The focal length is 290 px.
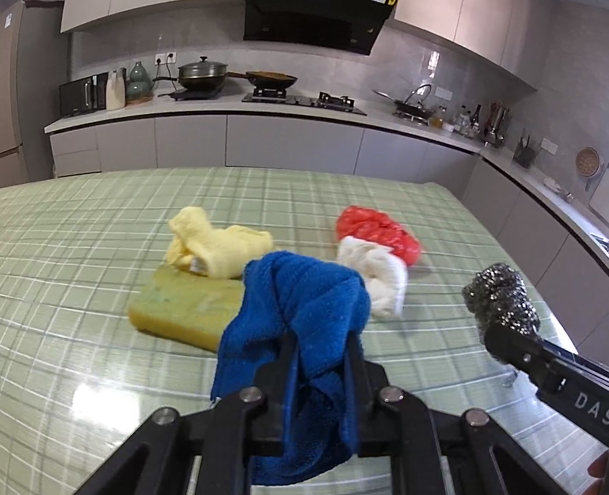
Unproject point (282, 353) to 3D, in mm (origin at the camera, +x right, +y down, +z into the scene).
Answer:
(-8, 39, 99)

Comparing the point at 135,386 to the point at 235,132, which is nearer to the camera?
the point at 135,386

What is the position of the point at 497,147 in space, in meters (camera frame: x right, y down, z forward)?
(1.618, -0.886, 1.896)

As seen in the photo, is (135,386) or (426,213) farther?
(426,213)

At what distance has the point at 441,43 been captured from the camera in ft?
4.861

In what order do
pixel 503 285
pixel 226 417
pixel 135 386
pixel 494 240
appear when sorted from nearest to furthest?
pixel 226 417 → pixel 503 285 → pixel 135 386 → pixel 494 240

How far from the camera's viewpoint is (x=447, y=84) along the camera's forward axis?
176.4 centimetres

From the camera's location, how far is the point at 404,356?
22.9 centimetres

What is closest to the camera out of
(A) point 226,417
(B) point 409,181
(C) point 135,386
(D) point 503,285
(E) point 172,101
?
(A) point 226,417

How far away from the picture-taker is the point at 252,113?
1392 mm

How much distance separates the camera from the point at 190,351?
8.15 inches

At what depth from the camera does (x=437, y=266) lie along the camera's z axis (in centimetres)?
34.5

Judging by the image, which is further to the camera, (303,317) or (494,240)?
(494,240)

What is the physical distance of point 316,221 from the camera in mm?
388

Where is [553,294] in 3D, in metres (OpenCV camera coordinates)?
(1.250, 0.210, 1.005)

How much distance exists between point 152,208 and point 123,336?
220 millimetres

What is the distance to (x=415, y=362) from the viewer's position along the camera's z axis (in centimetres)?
22.5

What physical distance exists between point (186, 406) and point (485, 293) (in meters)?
0.218

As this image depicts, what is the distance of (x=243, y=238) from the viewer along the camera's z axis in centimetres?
28.4

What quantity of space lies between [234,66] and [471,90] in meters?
1.837

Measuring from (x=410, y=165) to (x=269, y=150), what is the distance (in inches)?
34.14

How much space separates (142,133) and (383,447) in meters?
1.755

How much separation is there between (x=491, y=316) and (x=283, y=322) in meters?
0.122
